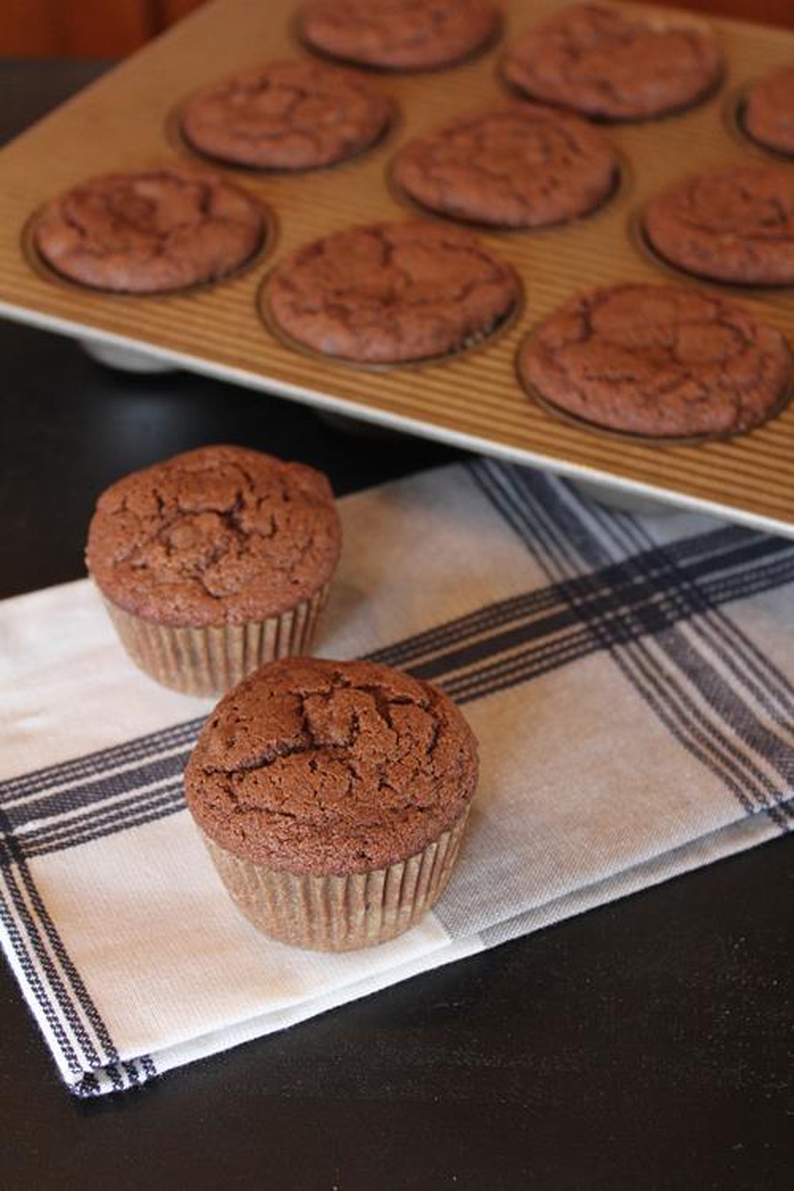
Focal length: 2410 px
What's the depth to the brown paper baking cup near (339, 896)? 57.8 centimeters
ok so the surface at (38, 701) and the chocolate muffin near (334, 797), which one is further away from the camera in this shot the surface at (38, 701)
Would you say the surface at (467, 339) or the surface at (413, 936) is farther from the camera? the surface at (467, 339)
How far does the surface at (589, 1009) lie from the point of view of this shot? 59.3 centimeters
how far away is the brown paper baking cup near (339, 896) from the chocolate muffin near (334, 797) 2.4 centimeters
